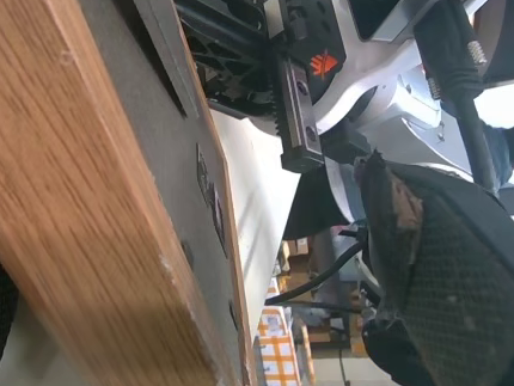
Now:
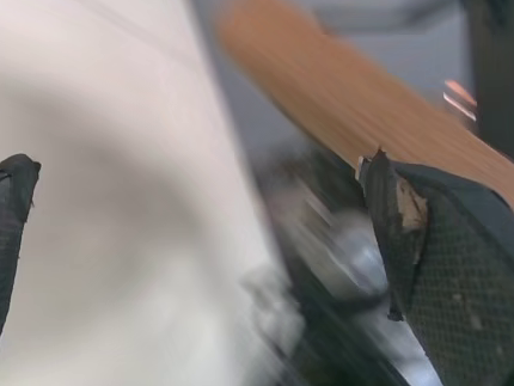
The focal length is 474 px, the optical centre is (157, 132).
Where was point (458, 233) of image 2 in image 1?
on the gripper
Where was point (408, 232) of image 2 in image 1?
on the gripper
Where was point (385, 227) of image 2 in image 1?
on the gripper
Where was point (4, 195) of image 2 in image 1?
on the gripper
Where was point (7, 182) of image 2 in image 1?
on the gripper
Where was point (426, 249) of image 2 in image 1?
on the gripper
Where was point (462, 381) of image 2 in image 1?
on the gripper
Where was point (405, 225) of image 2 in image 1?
on the gripper
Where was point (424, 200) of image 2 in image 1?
on the gripper
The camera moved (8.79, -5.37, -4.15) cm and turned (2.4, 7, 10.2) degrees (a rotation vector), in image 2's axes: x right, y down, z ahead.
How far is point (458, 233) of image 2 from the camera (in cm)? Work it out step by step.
In image 1: it moves with the camera, so can't triangulate
Depth ≈ 6.9 cm
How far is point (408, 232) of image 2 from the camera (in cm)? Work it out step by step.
In image 1: it moves with the camera, so can't triangulate
Depth ≈ 8.1 cm
